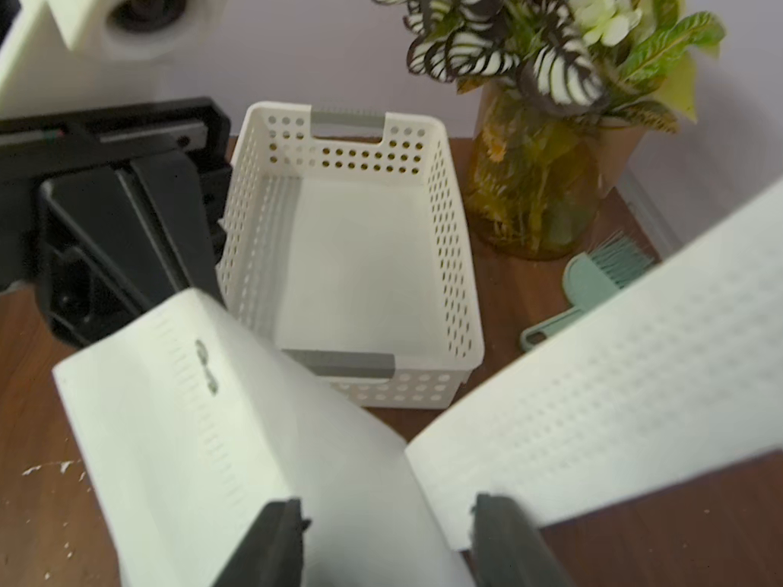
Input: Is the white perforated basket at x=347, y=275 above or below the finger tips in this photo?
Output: Above.
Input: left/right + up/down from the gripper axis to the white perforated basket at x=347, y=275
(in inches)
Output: Left: 0.8 inches / down: 6.9 inches.
